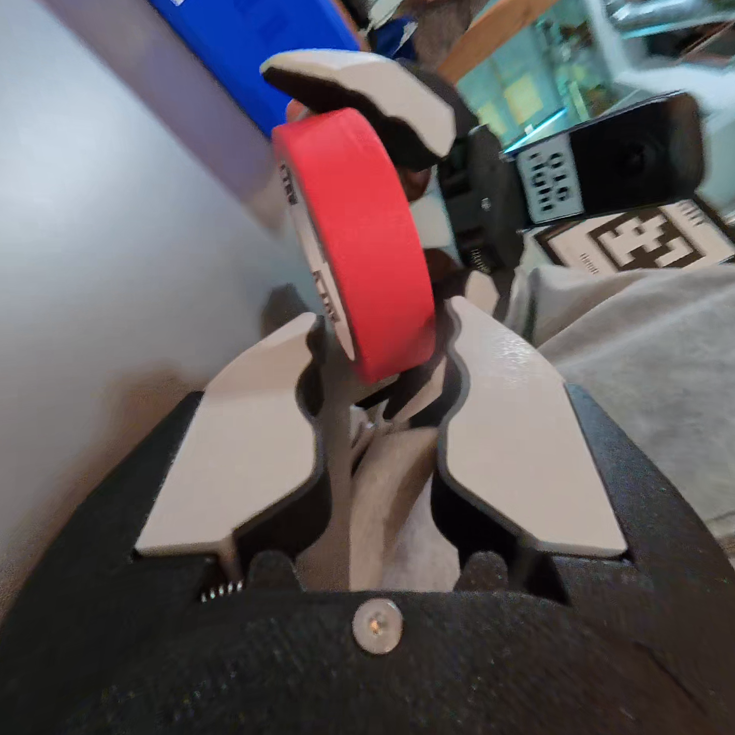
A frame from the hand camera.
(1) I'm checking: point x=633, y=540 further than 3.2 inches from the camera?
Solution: no
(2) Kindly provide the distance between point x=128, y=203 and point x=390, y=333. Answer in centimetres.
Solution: 14 centimetres
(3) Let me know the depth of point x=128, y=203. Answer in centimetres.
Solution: 18 centimetres
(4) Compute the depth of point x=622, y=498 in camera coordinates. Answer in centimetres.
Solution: 7 centimetres
